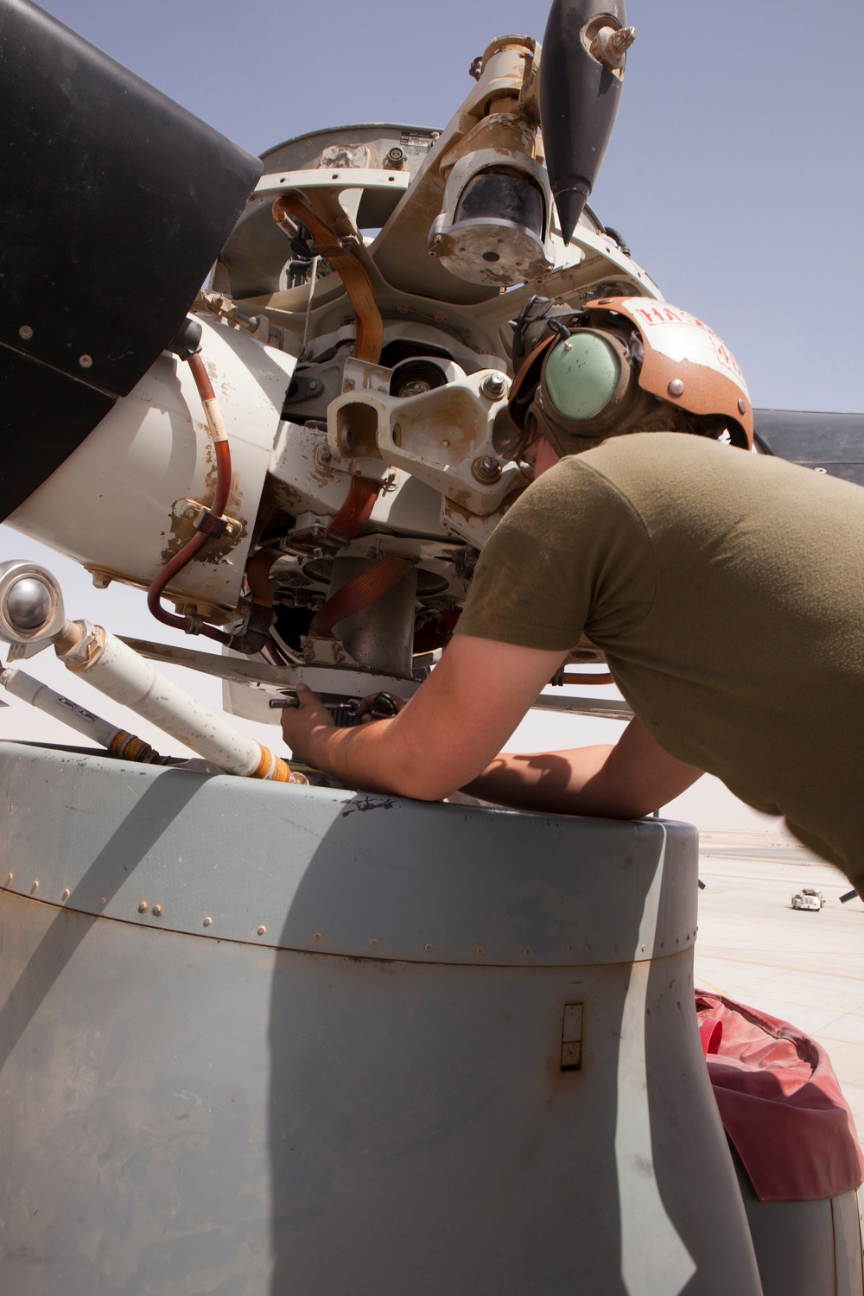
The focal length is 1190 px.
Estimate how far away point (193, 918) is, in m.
1.188
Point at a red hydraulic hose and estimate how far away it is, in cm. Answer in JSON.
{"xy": [212, 511], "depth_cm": 161.4}
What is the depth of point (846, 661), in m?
0.952
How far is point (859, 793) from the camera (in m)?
0.975
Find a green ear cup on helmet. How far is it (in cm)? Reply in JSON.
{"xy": [581, 375], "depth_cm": 128.8}
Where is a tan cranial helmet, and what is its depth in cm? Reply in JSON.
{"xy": [627, 375], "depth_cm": 128.8}
